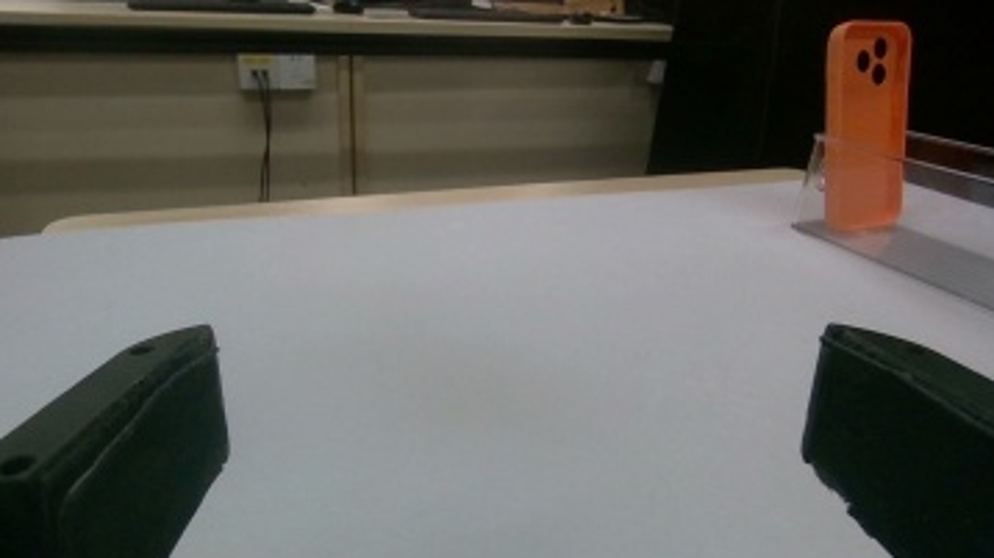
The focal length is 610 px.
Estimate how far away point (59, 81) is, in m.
1.230
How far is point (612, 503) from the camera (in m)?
0.216
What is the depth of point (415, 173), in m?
1.643
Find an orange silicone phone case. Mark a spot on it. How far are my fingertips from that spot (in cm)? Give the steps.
Where the fingertips would meet: pixel (505, 348), depth ~ 11.4 cm
Orange silicone phone case: pixel (867, 68), depth ~ 45.1 cm
Forward = object depth - fingertip depth = 45.1 - 11.4 = 33.7 cm
Right of the fingertips ~ 30.3 cm
Down from the fingertips ~ -18.9 cm
Total distance = sqrt(forward**2 + right**2 + down**2) = sqrt(33.7**2 + 30.3**2 + (-18.9)**2) = 49.1 cm
